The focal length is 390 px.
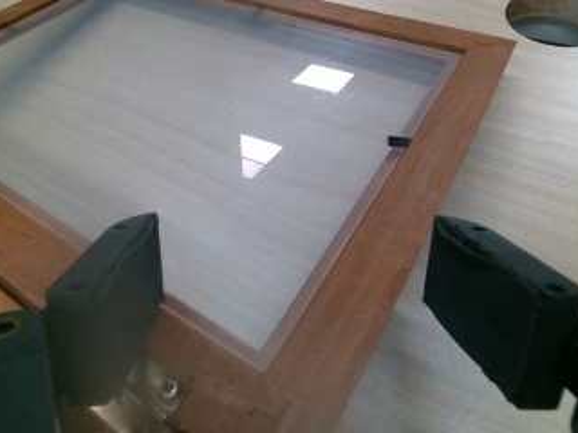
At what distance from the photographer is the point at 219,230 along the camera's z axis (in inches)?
6.41

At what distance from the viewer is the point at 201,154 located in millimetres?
184

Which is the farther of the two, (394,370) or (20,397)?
(394,370)

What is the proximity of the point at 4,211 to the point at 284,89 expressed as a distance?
0.14 meters

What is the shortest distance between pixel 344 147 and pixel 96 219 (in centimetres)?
11.6

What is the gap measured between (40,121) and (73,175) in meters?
0.05

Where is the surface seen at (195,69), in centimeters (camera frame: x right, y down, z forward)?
(-5.2, -8.2, 21.6)

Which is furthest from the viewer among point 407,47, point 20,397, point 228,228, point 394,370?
point 407,47

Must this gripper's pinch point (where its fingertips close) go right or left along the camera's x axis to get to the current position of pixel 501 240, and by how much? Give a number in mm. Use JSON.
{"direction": "right", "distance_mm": 43}

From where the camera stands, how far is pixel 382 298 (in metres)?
0.09

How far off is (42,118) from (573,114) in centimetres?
26.1

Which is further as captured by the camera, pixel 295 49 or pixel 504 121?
pixel 295 49

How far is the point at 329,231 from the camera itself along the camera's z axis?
15.8 centimetres

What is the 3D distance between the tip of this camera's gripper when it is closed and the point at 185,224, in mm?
69

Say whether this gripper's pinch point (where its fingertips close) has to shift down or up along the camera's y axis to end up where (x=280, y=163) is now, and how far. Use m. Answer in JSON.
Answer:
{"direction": "up", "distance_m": 0.030}

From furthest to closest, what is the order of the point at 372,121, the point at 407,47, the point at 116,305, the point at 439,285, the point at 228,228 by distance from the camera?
the point at 407,47 > the point at 372,121 > the point at 228,228 > the point at 439,285 > the point at 116,305

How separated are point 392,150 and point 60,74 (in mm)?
198

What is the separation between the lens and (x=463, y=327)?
0.288ft

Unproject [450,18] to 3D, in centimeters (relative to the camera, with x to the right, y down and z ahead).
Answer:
(8.6, -10.5, 21.5)

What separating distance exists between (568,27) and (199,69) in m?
0.20

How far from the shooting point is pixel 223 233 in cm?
16.2

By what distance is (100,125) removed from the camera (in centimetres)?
20.1

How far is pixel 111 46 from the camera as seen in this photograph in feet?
0.77

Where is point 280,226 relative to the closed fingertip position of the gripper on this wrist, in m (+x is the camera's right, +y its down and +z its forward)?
(-0.004, -0.002, 0.049)

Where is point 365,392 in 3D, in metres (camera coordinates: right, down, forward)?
(0.024, 0.057, 0.128)

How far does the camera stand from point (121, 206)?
17.3 centimetres

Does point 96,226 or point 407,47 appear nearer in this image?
point 96,226
